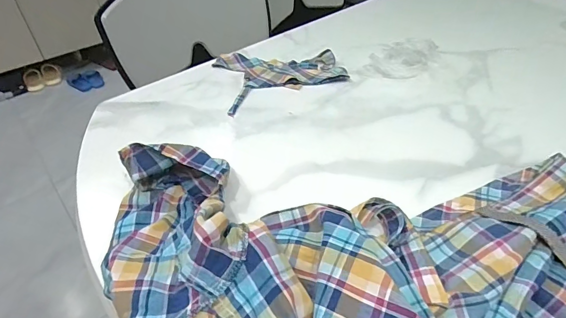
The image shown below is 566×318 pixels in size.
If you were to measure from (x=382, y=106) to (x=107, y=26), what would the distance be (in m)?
0.616

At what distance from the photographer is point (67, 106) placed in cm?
200.2

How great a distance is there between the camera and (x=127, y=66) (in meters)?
0.860

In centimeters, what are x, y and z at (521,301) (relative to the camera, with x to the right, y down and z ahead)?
(22.3, 13.4, 34.4)

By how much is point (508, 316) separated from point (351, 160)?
0.863ft

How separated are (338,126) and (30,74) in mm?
2311

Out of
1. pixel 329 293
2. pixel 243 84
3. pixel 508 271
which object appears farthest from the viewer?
pixel 243 84

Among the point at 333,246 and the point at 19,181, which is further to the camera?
the point at 19,181

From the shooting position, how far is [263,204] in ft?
1.580

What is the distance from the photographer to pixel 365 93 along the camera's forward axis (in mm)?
665

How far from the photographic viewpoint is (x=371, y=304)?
30.7cm

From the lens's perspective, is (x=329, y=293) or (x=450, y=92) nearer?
(x=329, y=293)

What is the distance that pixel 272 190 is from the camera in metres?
0.501

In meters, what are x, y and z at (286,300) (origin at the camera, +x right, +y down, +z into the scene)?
(0.003, 0.120, 0.313)

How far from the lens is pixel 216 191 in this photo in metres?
0.445

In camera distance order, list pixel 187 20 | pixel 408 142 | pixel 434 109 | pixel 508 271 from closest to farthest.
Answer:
pixel 508 271 → pixel 408 142 → pixel 434 109 → pixel 187 20

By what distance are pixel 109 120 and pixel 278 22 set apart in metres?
0.726

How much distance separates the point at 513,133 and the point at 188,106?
1.761ft

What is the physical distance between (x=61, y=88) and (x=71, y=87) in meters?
0.066

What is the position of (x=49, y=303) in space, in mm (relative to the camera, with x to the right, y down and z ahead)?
(-731, 452, 1151)

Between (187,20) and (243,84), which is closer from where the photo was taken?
(243,84)

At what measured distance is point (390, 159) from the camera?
1.721 feet

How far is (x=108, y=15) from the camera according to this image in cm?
80.3
